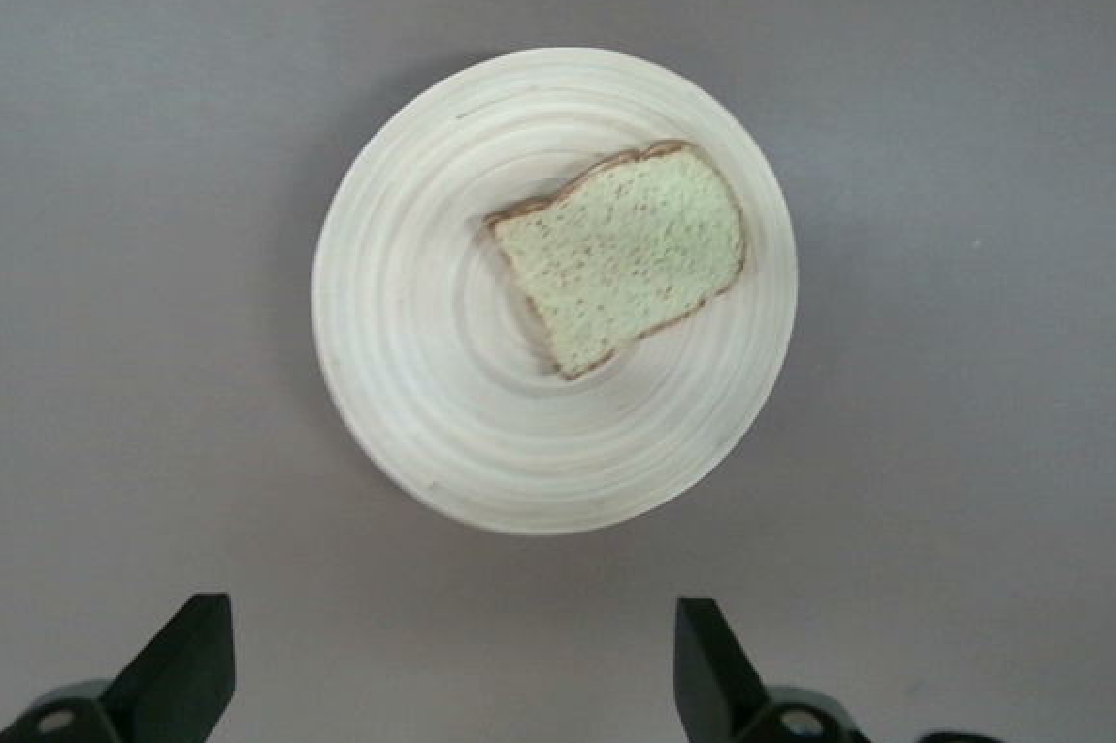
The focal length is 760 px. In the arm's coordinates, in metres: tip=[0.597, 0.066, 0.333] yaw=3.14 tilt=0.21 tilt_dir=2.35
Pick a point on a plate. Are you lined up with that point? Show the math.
Plate: pixel (400, 313)
Going straight down, the gripper lands at: (409, 342)
Error right in the picture ~ -0.005 m
Error up in the picture ~ 0.019 m
Picture right, in the arm's axes = (cos(yaw), sin(yaw)) = (cos(3.14), sin(3.14)) = (-1.000, 0.002)
Picture up, in the arm's axes = (-sin(yaw), cos(yaw)) = (-0.002, -1.000)
Move = error right * picture right + error up * picture up = -0.005 * (-1.000, 0.002) + 0.019 * (-0.002, -1.000) = (0.005, -0.019) m
Goal = tip + move = (0.597, 0.066) + (0.005, -0.019) = (0.602, 0.047) m
Length of the move = sqrt(0.005**2 + (-0.019)**2) = 0.01965 m
Lined up (within 0.02 m)? 0.01965 < 0.02, so yes
